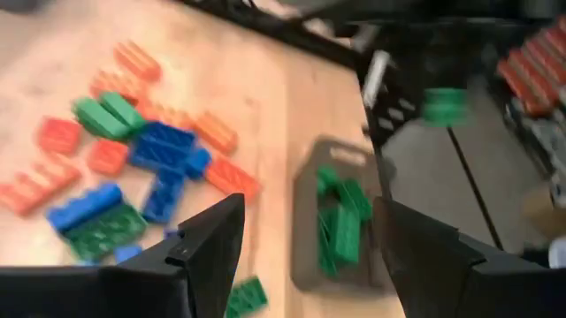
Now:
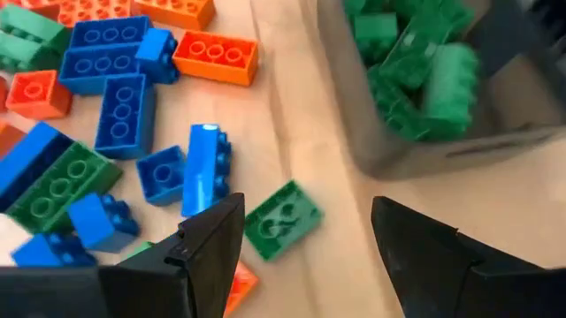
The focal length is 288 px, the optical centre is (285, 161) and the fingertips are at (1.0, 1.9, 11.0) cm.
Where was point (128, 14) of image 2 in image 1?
[186, 127]
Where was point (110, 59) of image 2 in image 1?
[167, 154]
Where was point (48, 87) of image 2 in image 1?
[118, 156]
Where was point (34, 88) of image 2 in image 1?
[109, 154]
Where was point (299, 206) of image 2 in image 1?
[255, 295]
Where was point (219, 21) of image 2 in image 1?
[237, 154]
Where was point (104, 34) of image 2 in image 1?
[167, 135]
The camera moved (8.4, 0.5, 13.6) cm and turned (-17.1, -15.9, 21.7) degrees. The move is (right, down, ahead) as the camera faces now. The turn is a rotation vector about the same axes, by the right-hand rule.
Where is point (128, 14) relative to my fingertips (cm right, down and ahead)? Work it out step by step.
In image 1: (186, 127)
Lens distortion: small
Without the rotation = (186, 127) rotated by (17.1, 15.9, -21.7) degrees = (243, 66)
Parallax in x = 243 - 128 = 115 px
Pixels from centre = 243 - 285 = -42 px
Depth = (focal length · move right - pixels from centre · move ahead) / parallax = (288 · 8.4 - (-42) · 13.6) / 115 = (2419.2 - (-571.2)) / 115 = 2990.4 / 115 = 26.0 cm
Right of the camera ≈ -14.4 cm
Down from the camera ≈ -13.5 cm
Offset = (right, down, depth) - fingertips = (-14.4, -13.5, 26.0) - (1.0, 1.9, 11.0) = (-15.4, -15.4, 15.0) cm
Between the fingers? no
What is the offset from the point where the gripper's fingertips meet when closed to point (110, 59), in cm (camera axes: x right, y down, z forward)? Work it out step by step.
In image 1: (167, 154)
Lens distortion: small
Without the rotation = (167, 154) rotated by (17.1, 15.9, -21.7) degrees = (239, 99)
Parallax in x = 239 - 110 = 129 px
Pixels from centre = 239 - 285 = -46 px
Depth = (focal length · move right - pixels from centre · move ahead) / parallax = (288 · 8.4 - (-46) · 13.6) / 129 = (2419.2 - (-625.6)) / 129 = 3044.8 / 129 = 23.6 cm
Right of the camera ≈ -14.5 cm
Down from the camera ≈ -8.5 cm
Offset = (right, down, depth) - fingertips = (-14.5, -8.5, 23.6) - (1.0, 1.9, 11.0) = (-15.5, -10.4, 12.6) cm
Between the fingers? no
